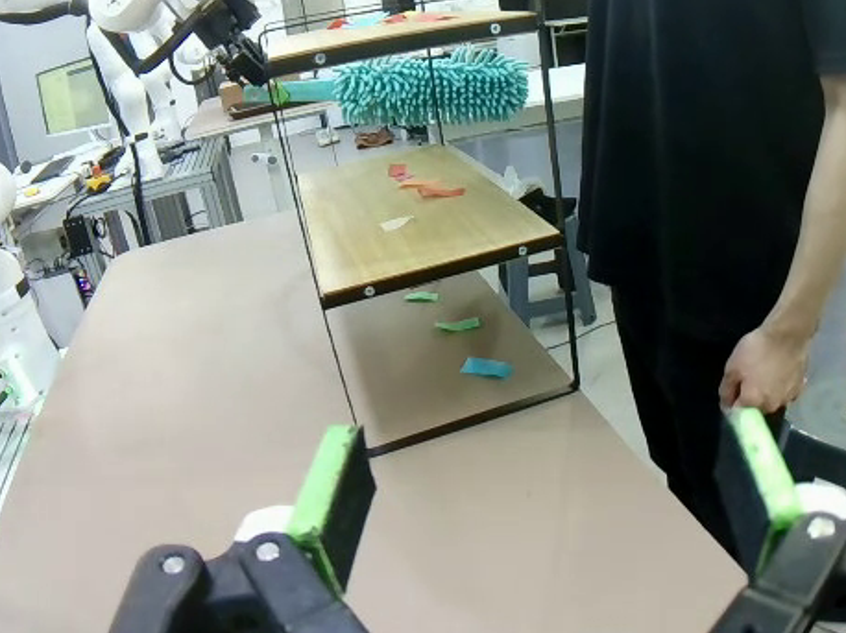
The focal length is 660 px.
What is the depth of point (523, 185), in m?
2.39
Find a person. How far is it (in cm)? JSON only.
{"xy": [739, 59], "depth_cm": 58.6}
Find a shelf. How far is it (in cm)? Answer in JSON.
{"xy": [446, 244], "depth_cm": 55.6}
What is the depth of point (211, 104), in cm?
281.7
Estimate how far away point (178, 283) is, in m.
0.96
